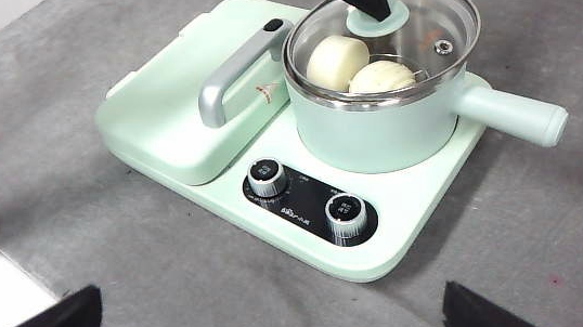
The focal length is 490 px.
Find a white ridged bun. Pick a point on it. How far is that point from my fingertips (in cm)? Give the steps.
Where the fingertips would meet: pixel (275, 299), depth ~ 12.3 cm
White ridged bun: pixel (383, 77), depth ~ 42.0 cm
Ahead = object depth - fingertip depth = 42.0 - 12.3 = 29.7 cm
Right of the fingertips ~ 9.4 cm
Down from the fingertips ~ -12.0 cm
Total distance = sqrt(ahead**2 + right**2 + down**2) = sqrt(29.7**2 + 9.4**2 + (-12.0)**2) = 33.4 cm
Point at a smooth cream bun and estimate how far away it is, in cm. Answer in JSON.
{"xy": [337, 61], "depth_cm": 43.9}
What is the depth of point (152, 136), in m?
0.487
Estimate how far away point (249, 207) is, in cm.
44.7
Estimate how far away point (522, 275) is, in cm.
41.3
